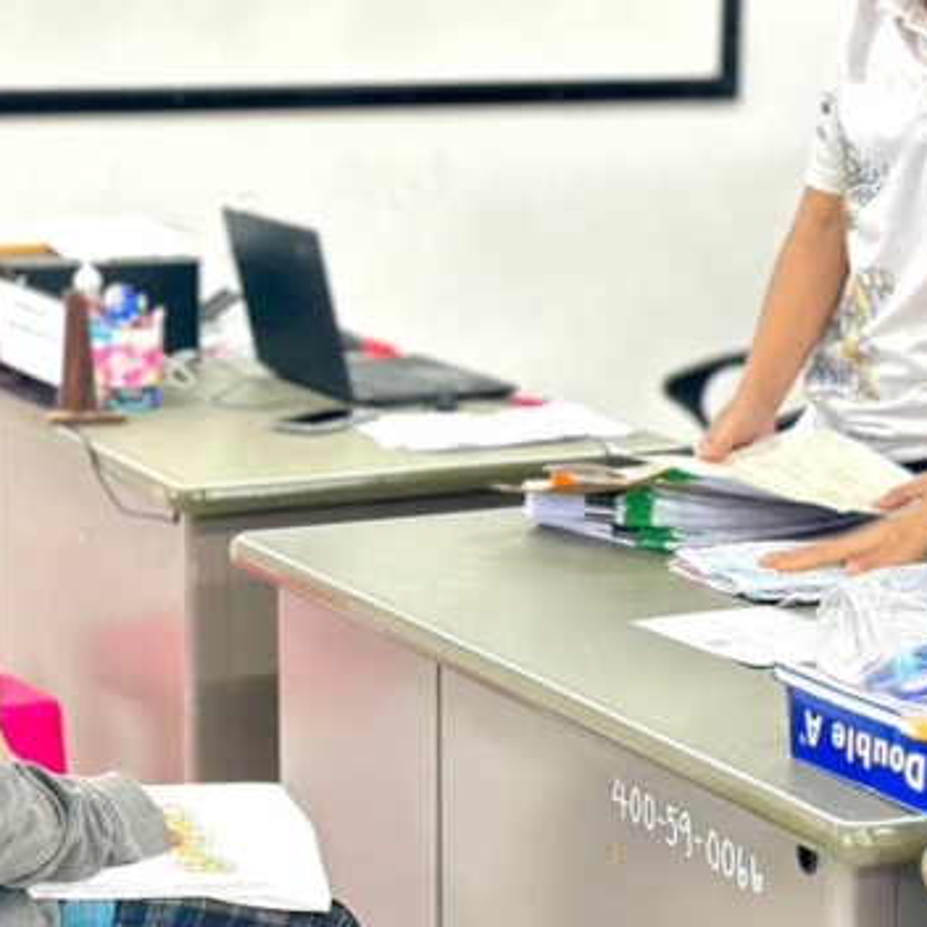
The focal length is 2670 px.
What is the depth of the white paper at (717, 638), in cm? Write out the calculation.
Edge pixels: (638, 625), (816, 625)
True size ≈ 15.6 cm
Apparent size = 816 − 638 = 178 px
Depth = focal length × true size / apparent size = 2670 × 15.6 / 178 = 234.0 cm
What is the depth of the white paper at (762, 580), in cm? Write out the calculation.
Edge pixels: (671, 566), (844, 576)
True size ≈ 16.2 cm
Apparent size = √((844 − 671)² + (576 − 566)²) = 173 px
Depth = focal length × true size / apparent size = 2670 × 16.2 / 173 = 250.0 cm
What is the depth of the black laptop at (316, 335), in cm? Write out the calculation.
Edge pixels: (223, 211), (471, 402)
True size ≈ 42.3 cm
Apparent size = √((471 − 223)² + (402 − 211)²) = 313 px
Depth = focal length × true size / apparent size = 2670 × 42.3 / 313 = 360.8 cm
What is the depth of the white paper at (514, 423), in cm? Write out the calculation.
Edge pixels: (363, 436), (614, 418)
True size ≈ 31.4 cm
Apparent size = √((614 − 363)² + (436 − 418)²) = 252 px
Depth = focal length × true size / apparent size = 2670 × 31.4 / 252 = 332.7 cm
